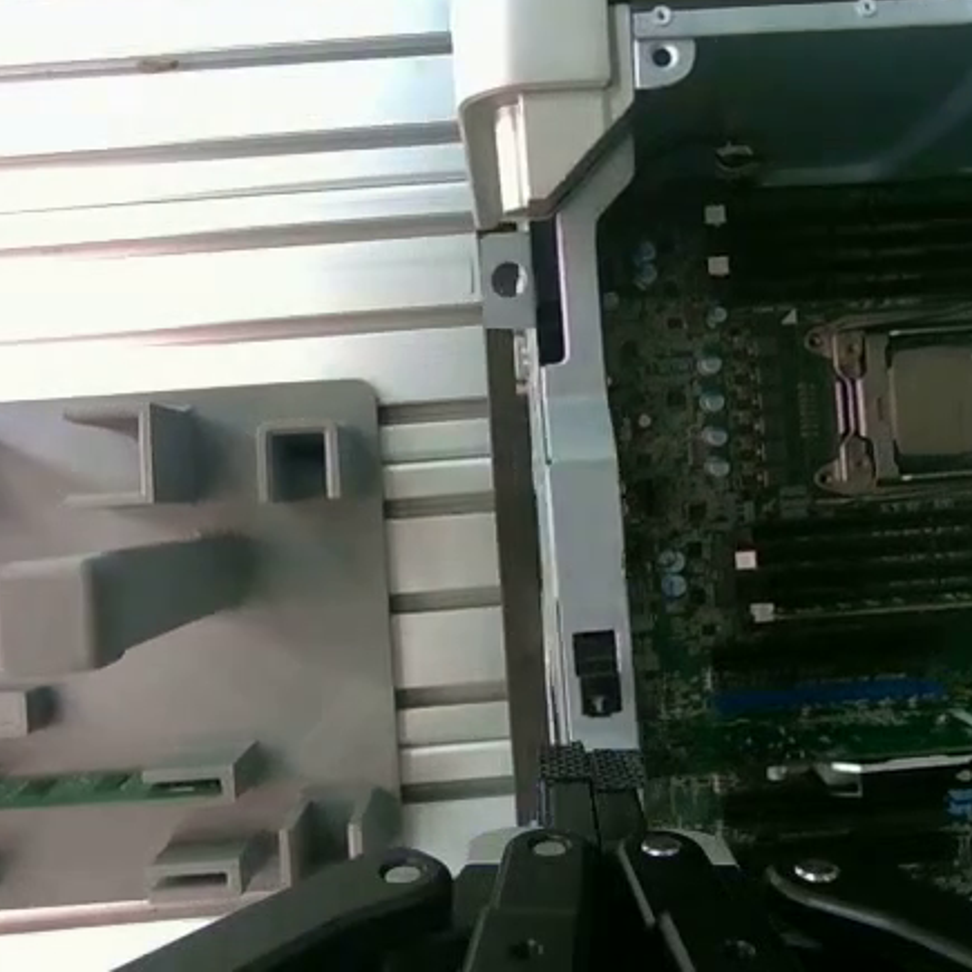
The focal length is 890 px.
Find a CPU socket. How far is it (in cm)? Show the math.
Position in the image: (935, 385)
Edge pixels: (926, 312), (938, 485)
Size in pixels = sqrt((938 - 926)^2 + (485 - 312)^2) = 173 px
Physical size: about 7.1 cm
Distance from the camera = focal length * physical size / size in pixels = 890 * 7.1 / 173 = 36.5 cm
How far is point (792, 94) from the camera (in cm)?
26.6
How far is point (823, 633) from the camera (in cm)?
35.4
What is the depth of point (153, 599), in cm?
27.2
